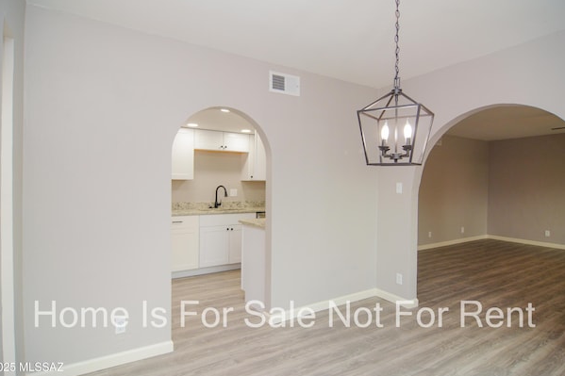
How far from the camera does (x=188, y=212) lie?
4.77 meters

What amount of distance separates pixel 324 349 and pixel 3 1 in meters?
3.09

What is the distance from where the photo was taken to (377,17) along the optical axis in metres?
2.28

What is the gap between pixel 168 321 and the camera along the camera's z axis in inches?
105

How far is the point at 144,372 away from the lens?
2.36 meters

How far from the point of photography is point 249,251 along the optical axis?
3.79 metres

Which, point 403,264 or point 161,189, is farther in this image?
point 403,264

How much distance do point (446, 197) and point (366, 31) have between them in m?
5.96

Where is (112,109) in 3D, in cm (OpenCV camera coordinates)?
(-132, -61, 243)

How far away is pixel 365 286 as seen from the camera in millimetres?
3959

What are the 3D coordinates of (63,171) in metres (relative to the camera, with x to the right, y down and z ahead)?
(-1.59, -0.12, 2.28)

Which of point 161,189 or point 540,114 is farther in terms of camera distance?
point 540,114

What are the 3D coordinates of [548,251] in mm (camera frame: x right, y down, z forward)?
(5746, 1363, 6780)

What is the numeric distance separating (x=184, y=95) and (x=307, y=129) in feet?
4.41

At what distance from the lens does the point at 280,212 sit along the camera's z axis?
3238mm

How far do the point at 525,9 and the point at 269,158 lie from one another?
7.59ft

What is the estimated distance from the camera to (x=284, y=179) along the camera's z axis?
128 inches

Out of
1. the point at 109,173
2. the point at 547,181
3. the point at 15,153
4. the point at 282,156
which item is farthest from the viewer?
the point at 547,181

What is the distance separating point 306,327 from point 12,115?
288 centimetres

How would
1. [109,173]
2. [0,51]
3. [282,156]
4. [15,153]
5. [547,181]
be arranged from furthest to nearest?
[547,181]
[282,156]
[109,173]
[15,153]
[0,51]

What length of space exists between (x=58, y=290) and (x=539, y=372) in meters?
3.63

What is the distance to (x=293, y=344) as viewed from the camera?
280 centimetres

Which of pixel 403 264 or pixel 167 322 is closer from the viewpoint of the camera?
pixel 167 322
